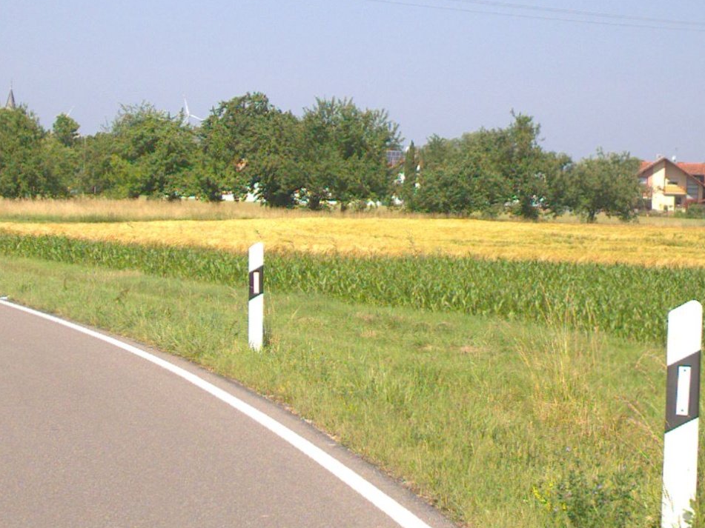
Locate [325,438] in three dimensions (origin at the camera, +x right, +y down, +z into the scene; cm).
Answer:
(-16, 105, 1539)

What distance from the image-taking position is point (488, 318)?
1678 inches

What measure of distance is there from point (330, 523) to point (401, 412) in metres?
5.26

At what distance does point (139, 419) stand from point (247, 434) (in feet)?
4.41

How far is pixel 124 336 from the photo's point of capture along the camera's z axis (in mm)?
25762

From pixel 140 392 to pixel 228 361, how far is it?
2.55 meters

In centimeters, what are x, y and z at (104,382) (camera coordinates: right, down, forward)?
(-193, 92, 1973)

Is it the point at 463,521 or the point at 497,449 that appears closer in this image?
the point at 463,521

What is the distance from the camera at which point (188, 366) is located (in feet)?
70.6

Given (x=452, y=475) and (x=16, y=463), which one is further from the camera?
(x=16, y=463)

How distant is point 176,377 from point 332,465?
6.65 m

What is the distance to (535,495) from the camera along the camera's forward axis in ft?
40.1

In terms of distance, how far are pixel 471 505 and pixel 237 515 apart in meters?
1.14

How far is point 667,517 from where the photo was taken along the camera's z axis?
10101 millimetres

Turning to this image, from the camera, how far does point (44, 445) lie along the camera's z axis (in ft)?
48.9

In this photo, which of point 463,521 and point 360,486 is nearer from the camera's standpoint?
point 463,521

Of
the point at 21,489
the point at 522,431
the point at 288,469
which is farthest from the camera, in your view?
the point at 522,431

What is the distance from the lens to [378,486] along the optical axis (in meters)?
12.8

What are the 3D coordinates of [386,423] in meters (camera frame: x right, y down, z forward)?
(0.21, 0.98, 15.72)

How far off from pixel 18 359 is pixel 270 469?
9.05m

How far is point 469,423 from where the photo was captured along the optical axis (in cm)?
1697

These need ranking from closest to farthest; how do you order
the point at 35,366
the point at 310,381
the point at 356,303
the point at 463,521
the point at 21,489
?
the point at 463,521 → the point at 21,489 → the point at 310,381 → the point at 35,366 → the point at 356,303

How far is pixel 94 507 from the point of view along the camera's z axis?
12008mm
